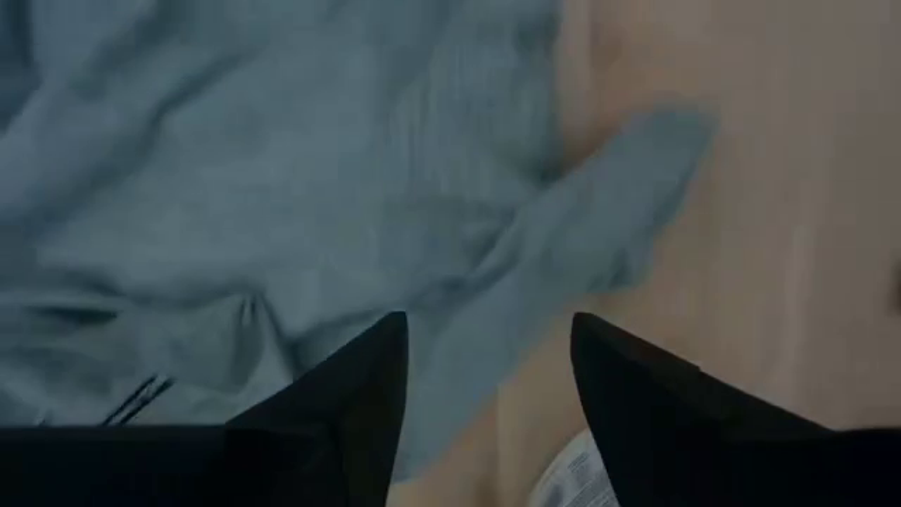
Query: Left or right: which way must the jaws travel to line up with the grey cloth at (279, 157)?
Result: Left
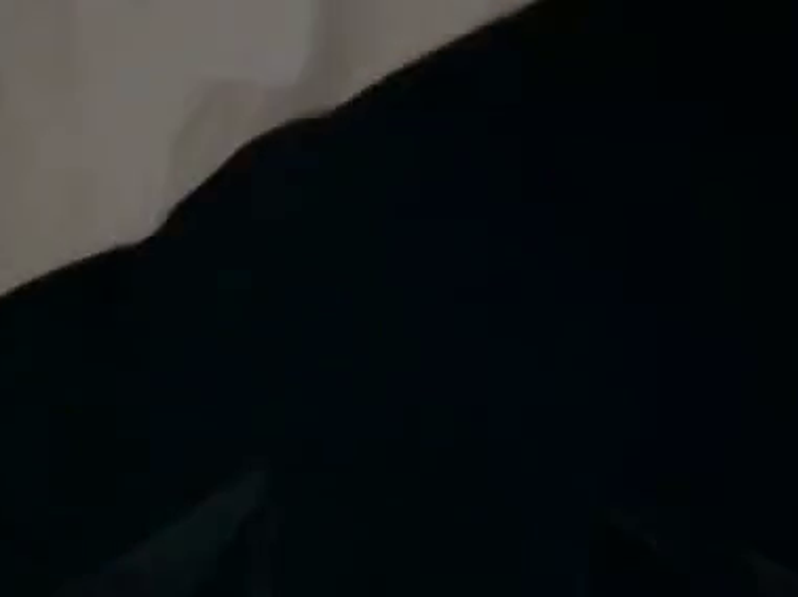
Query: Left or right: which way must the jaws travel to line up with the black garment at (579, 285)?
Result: Right
